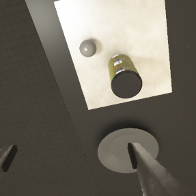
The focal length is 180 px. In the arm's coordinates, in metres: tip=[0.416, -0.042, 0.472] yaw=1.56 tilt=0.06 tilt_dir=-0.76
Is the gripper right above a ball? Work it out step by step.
Ball: pixel (87, 48)
Where the gripper would land: (91, 32)
Error right in the picture ≈ -0.007 m
Error up in the picture ≈ -0.028 m
Picture right, in the arm's axes = (cos(yaw), sin(yaw)) = (cos(1.56), sin(1.56)) = (0.011, 1.000)
Picture up, in the arm's axes = (-sin(yaw), cos(yaw)) = (-1.000, 0.011)
Move = error right × picture right + error up × picture up = -0.007 × (0.011, 1.000) + (-0.028) × (-1.000, 0.011) = (0.028, -0.007) m
Goal = tip + move = (0.416, -0.042) + (0.028, -0.007) = (0.444, -0.049) m
Length of the move = √(0.028² + (-0.007)²) = 0.029 m
Lined up (within 0.02 m)? 0.029 ≥ 0.02, so no
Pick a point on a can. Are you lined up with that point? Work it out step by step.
Can: pixel (124, 76)
Where the gripper would land: (91, 32)
Error right in the picture ≈ 0.070 m
Error up in the picture ≈ -0.066 m
Picture right, in the arm's axes = (cos(yaw), sin(yaw)) = (cos(1.56), sin(1.56)) = (0.011, 1.000)
Picture up, in the arm's axes = (-sin(yaw), cos(yaw)) = (-1.000, 0.011)
Move = error right × picture right + error up × picture up = 0.070 × (0.011, 1.000) + (-0.066) × (-1.000, 0.011) = (0.067, 0.069) m
Goal = tip + move = (0.416, -0.042) + (0.067, 0.069) = (0.483, 0.027) m
Length of the move = √(0.067² + 0.069²) = 0.096 m
Lined up (within 0.02 m)? 0.096 ≥ 0.02, so no
